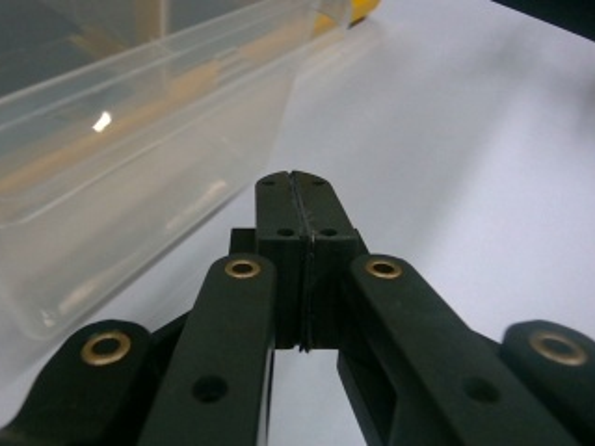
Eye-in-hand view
Measured in 3D, the distance from the point at (118, 322) to the point at (395, 99) is 273 millimetres.
Seen from the camera, the point at (118, 322) lies at a depth of 64 millimetres.
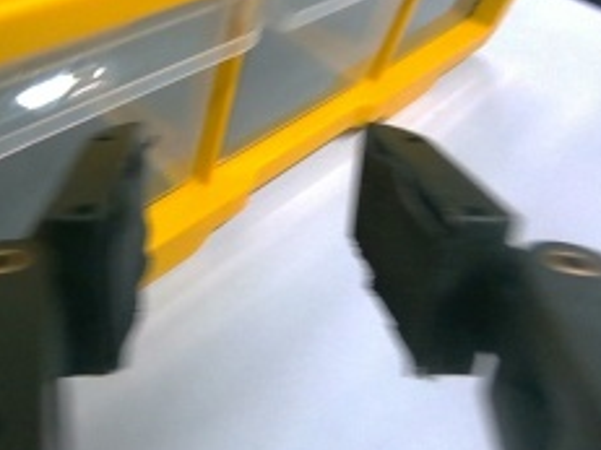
Measured in 3D, the distance from the point at (381, 61) to the point at (199, 141) is 125 millimetres.
Seen from the camera, the point at (50, 248) lies at a depth of 77 millimetres.
